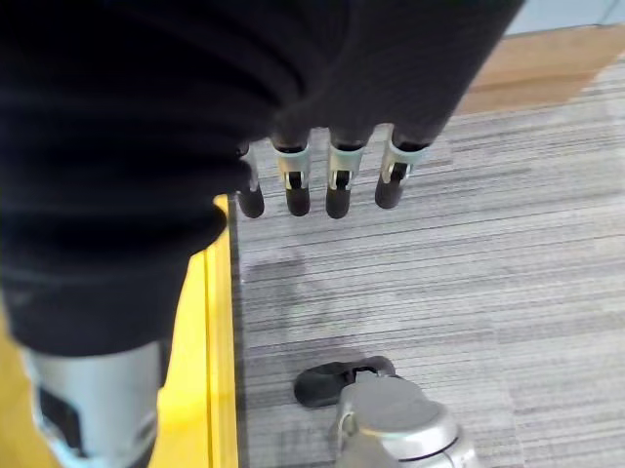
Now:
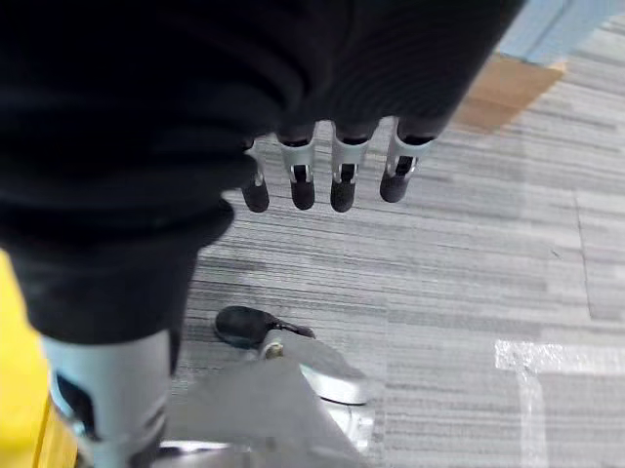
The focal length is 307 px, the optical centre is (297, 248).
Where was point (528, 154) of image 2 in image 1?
[614, 114]
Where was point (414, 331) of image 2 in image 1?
[531, 348]
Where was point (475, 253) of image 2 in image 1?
[580, 243]
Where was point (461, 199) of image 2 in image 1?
[548, 187]
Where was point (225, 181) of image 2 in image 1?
on the gripper
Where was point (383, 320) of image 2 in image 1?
[492, 342]
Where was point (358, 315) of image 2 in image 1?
[464, 343]
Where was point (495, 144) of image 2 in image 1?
[571, 113]
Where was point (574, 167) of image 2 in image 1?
out of view
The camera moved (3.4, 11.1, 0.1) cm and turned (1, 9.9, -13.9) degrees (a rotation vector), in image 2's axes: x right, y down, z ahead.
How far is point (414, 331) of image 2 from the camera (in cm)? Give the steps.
Same point in image 1: (531, 348)
Lens distortion: small
Without the rotation = (531, 348) rotated by (-1, -9.9, 13.9) degrees = (431, 386)
Parallax in y = 386 - 331 = 55 px
Pixels from centre = 386 - 248 = 138 px
Depth = (focal length × move down - pixels from centre × move ahead) / parallax = (307 × 11.1 - 138 × 0.1) / 55 = (3407.7 - 13.8) / 55 = 3393.9 / 55 = 61.7 cm
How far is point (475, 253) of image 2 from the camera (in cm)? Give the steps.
Same point in image 1: (580, 243)
Lens distortion: small
Without the rotation = (580, 243) rotated by (-1, -9.9, 13.9) degrees = (489, 302)
Parallax in y = 302 - 253 = 49 px
Pixels from centre = 302 - 248 = 54 px
Depth = (focal length × move down - pixels from centre × move ahead) / parallax = (307 × 11.1 - 54 × 0.1) / 49 = (3407.7 - 5.4) / 49 = 3402.3 / 49 = 69.4 cm
